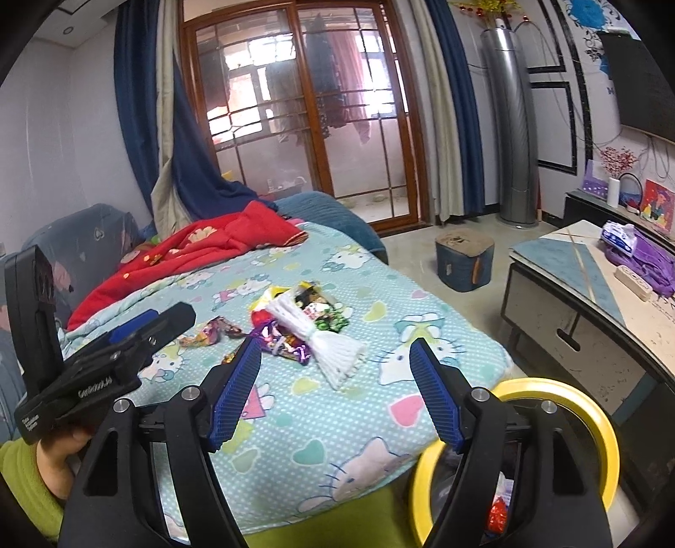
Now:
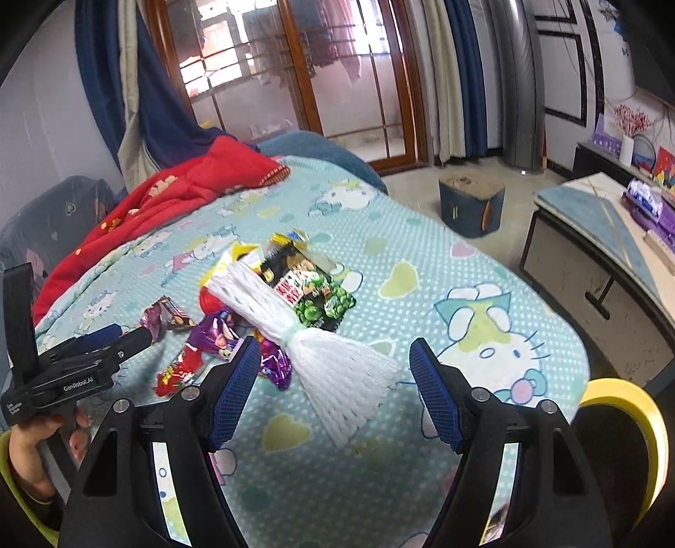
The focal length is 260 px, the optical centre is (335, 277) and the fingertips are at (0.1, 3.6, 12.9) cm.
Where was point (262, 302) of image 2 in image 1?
[297, 316]
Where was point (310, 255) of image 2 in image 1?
[323, 295]
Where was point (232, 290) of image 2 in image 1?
[280, 309]
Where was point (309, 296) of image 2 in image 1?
[321, 318]
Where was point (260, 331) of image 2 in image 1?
[292, 332]
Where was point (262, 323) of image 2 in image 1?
[297, 327]
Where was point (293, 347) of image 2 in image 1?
[313, 339]
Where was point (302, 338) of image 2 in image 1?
[319, 335]
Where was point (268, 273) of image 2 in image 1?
[299, 303]
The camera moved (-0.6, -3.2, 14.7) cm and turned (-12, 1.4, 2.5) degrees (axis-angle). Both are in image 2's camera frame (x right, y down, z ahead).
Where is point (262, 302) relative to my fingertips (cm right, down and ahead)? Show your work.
In image 1: (297, 316)
Lens distortion: small
Without the rotation = (297, 316) rotated by (12, -1.4, -2.5) degrees = (291, 263)
Disparity in y = 263 - 302 = -39 px
Pixels from centre = 263 - 277 = -14 px
Depth = (focal length * move down - pixels from centre * move ahead) / disparity = (260 * (-3.2) - (-14) * 14.7) / (-39) = (-832 - (-205.8)) / (-39) = -626.2 / (-39) = 16.1 cm
Right of the camera ≈ -4.7 cm
Down from the camera ≈ 1.6 cm
Offset = (right, down, depth) - fingertips = (-4.7, 1.6, 16.1) - (0.1, 3.6, 12.9) = (-4.8, -2.0, 3.2) cm
Is that point where the fingertips would close? no
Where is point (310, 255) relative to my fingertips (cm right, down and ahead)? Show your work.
In image 1: (323, 295)
Lens distortion: small
Without the rotation = (323, 295) rotated by (12, -1.4, -2.5) degrees = (316, 241)
Disparity in y = 241 - 255 = -14 px
Pixels from centre = 241 - 277 = -36 px
Depth = (focal length * move down - pixels from centre * move ahead) / disparity = (260 * (-3.2) - (-36) * 14.7) / (-14) = (-832 - (-529.2)) / (-14) = -302.8 / (-14) = 21.6 cm
Right of the camera = (x - centre x) * depth / focal length = (310 - 335) * 21.6 / 260 = -2.1 cm
Down from the camera = (y - centre y) * depth / focal length = (255 - 277) * 21.6 / 260 = -1.8 cm
Offset = (right, down, depth) - fingertips = (-2.1, -1.8, 21.6) - (0.1, 3.6, 12.9) = (-2.2, -5.4, 8.7) cm
Is that point where the fingertips would close? no
